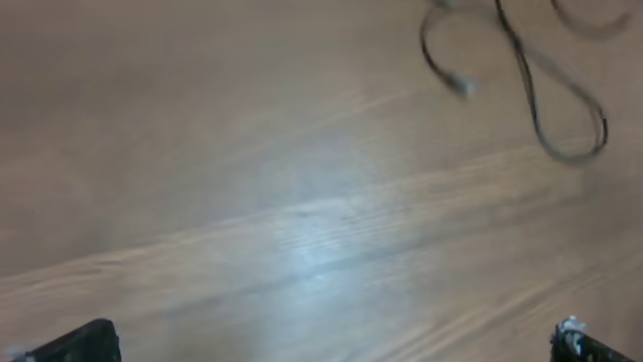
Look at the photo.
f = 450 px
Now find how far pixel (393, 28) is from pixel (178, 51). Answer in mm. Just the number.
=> 284
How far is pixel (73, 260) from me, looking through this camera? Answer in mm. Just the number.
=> 456
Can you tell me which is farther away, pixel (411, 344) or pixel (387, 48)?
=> pixel (387, 48)
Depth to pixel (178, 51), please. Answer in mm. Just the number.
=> 553
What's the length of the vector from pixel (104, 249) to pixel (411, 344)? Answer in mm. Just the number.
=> 336
